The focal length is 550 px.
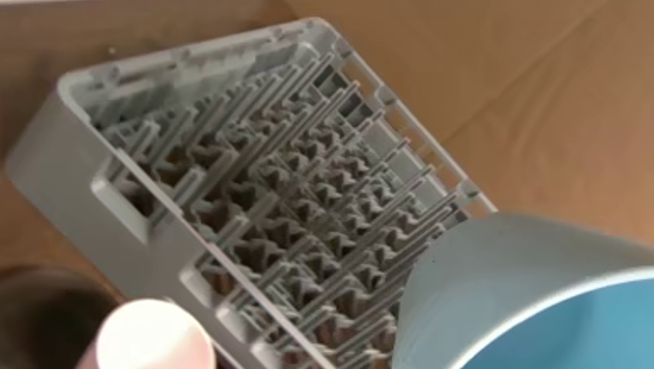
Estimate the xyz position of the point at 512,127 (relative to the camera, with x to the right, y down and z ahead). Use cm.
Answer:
(31.9, -9.7, 91.7)

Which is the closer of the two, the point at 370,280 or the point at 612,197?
the point at 370,280

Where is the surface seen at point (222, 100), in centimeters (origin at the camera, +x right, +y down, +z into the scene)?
(-10.4, -8.4, 57.9)

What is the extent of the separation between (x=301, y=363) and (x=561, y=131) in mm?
652

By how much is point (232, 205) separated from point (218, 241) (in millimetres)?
85

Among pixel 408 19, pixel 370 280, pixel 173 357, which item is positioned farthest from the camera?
pixel 408 19

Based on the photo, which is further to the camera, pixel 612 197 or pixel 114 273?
pixel 612 197

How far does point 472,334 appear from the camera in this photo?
0.239 feet

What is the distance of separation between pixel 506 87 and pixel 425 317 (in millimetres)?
868

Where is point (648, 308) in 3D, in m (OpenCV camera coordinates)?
(0.075, 0.029, 0.118)

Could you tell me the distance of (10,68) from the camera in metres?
0.54

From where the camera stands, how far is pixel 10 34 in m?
0.57

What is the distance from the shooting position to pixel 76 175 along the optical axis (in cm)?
44.1

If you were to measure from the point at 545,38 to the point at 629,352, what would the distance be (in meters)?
0.82

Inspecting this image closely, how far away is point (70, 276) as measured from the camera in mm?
441

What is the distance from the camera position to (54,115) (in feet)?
1.41

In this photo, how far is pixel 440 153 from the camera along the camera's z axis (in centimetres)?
81.9

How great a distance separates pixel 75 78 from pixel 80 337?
0.635 ft

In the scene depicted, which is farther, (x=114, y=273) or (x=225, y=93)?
(x=225, y=93)

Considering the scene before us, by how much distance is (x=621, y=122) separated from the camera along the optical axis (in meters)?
0.84

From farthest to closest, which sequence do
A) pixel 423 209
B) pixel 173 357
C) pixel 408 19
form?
1. pixel 408 19
2. pixel 423 209
3. pixel 173 357

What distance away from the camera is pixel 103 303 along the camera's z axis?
442 millimetres

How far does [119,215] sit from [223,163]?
0.14 meters
